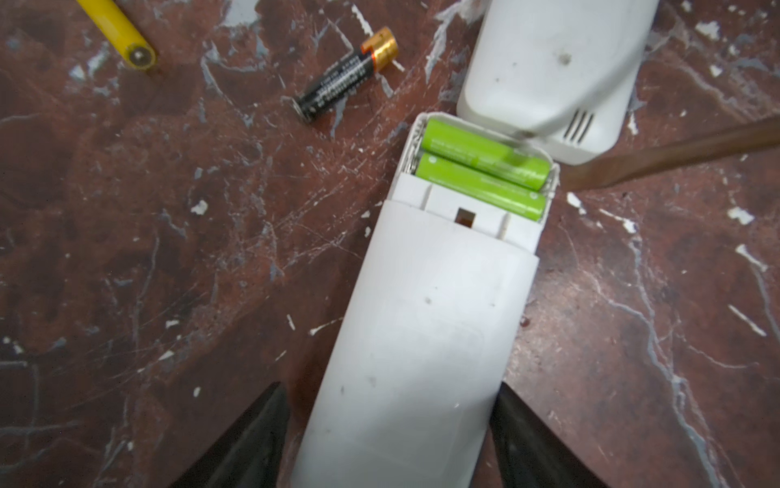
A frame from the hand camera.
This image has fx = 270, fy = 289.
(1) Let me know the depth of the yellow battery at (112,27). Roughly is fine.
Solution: The camera is 4 in from the yellow battery at (112,27).
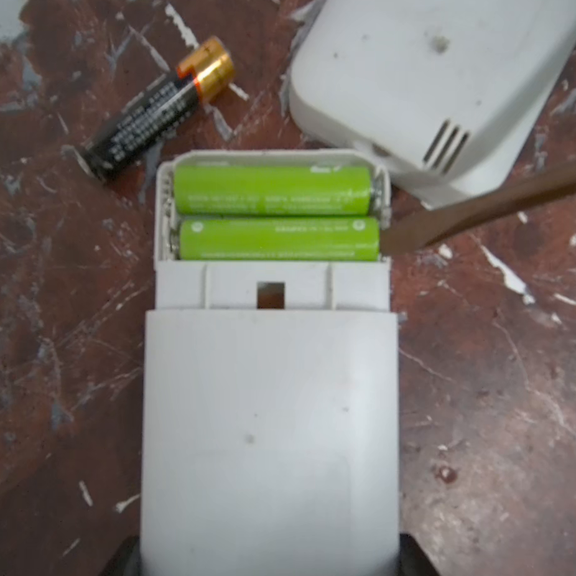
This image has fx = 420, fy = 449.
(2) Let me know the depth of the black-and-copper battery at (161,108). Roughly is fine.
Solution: The camera is 4 in from the black-and-copper battery at (161,108).
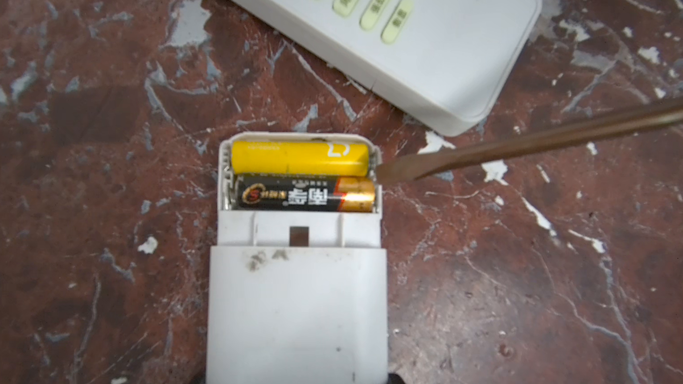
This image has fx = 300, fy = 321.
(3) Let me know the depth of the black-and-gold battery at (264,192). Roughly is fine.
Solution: The camera is 4 in from the black-and-gold battery at (264,192).
